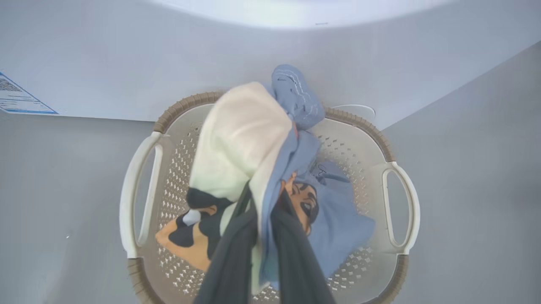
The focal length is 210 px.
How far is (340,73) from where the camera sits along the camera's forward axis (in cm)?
22.2

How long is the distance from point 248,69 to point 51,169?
0.31m

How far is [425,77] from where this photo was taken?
0.23 m

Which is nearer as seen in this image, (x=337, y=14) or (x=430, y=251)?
(x=337, y=14)

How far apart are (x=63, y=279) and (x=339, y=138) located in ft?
1.34

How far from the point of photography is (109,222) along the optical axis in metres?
0.28

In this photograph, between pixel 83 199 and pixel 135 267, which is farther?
pixel 83 199

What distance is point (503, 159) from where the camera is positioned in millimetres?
534

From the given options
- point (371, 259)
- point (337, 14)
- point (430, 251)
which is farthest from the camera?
point (430, 251)

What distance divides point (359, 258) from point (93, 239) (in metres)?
0.35

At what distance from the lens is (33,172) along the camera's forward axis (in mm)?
272

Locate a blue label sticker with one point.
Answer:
(21,99)

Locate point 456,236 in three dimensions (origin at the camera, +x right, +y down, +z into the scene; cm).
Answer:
(38.9, 18.7, 42.1)

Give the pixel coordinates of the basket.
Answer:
(133, 206)

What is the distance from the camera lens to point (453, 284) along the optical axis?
1.269ft

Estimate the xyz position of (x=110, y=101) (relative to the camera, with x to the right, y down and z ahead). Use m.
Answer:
(-0.192, -0.055, 0.250)

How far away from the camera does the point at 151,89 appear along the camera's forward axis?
0.23m

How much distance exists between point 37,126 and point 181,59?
0.28m

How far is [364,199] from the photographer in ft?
0.96
